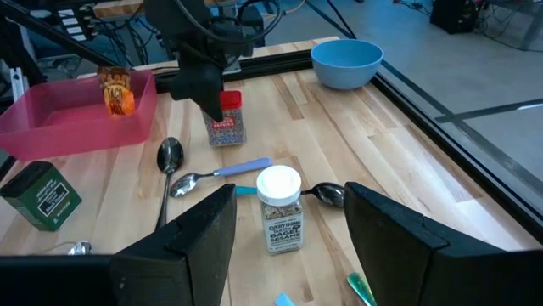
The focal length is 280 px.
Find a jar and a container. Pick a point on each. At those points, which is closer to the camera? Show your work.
Jar: at (277, 181), depth ≈ 27.7 cm
Container: at (348, 59), depth ≈ 64.1 cm
Depths: 27.7 < 64.1
Closer to the camera: jar
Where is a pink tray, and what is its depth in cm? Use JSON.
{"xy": [83, 128], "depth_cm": 46.6}
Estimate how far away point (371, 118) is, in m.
0.523
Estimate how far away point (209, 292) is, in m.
0.074
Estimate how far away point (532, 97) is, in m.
2.018
